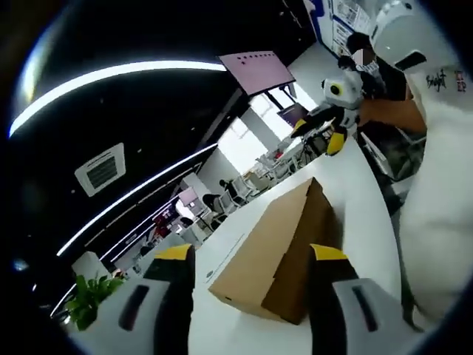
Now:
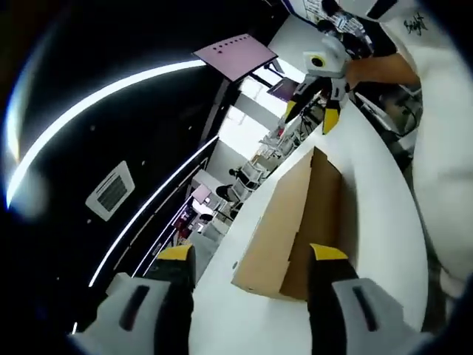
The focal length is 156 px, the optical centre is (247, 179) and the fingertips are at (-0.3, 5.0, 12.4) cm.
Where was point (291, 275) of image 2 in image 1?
[274, 292]
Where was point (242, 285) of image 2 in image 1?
[219, 294]
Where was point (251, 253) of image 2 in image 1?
[234, 265]
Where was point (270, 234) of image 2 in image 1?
[256, 250]
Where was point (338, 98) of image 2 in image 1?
[346, 126]
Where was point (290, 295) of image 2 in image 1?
[270, 310]
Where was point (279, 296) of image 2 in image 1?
[256, 311]
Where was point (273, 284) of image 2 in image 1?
[255, 297]
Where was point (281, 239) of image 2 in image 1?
[267, 257]
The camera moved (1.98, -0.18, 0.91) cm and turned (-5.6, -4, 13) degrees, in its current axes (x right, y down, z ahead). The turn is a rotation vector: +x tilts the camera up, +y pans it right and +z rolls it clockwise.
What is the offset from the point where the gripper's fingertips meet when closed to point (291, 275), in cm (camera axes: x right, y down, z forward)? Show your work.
In image 1: (274, 292)
Lens distortion: too large to triangulate
Depth ≈ 15.0 cm
Right of the camera ≈ 5.1 cm
Down from the camera ≈ 11.0 cm
From the fingertips = (right, down, depth) - fingertips = (5.1, 11.0, 15.0) - (-0.3, 5.0, 12.4) = (5.4, 6.0, 2.6) cm
Would the fingertips close on that exact spot? no
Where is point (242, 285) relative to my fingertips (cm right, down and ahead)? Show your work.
In image 1: (219, 294)
Lens distortion: too large to triangulate
Depth ≈ 21.5 cm
Right of the camera ≈ -1.0 cm
Down from the camera ≈ 17.6 cm
From the fingertips = (right, down, depth) - fingertips = (-1.0, 17.6, 21.5) - (-0.3, 5.0, 12.4) = (-0.7, 12.6, 9.1) cm
Would the fingertips close on that exact spot? no
